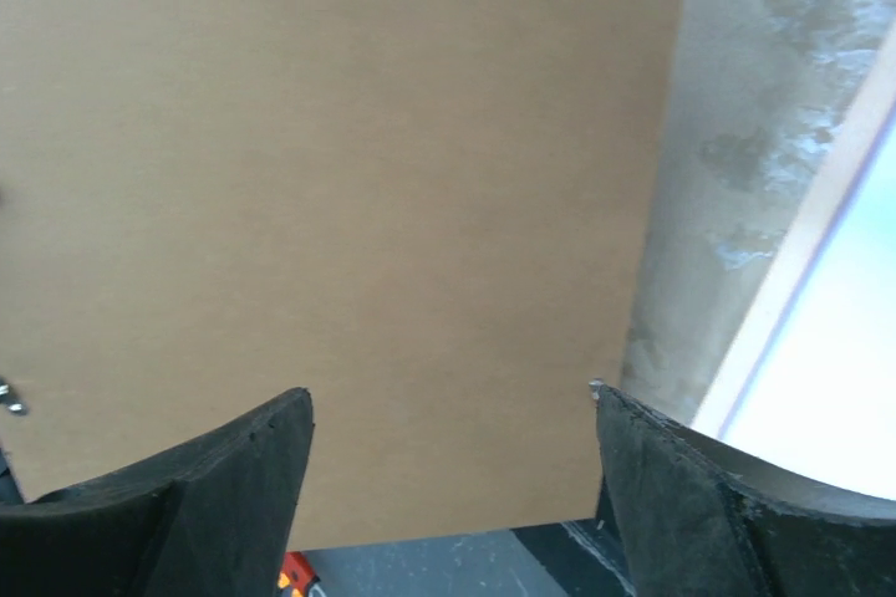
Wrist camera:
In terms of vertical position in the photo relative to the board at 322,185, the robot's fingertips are further down.
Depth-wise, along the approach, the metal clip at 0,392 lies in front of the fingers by 5.2 centimetres.
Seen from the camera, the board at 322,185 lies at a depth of 21.8 centimetres.
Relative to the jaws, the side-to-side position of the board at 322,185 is 5.3 centimetres left.
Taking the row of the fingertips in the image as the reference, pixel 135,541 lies below it.
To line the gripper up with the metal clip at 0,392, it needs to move 20.1 centimetres left.
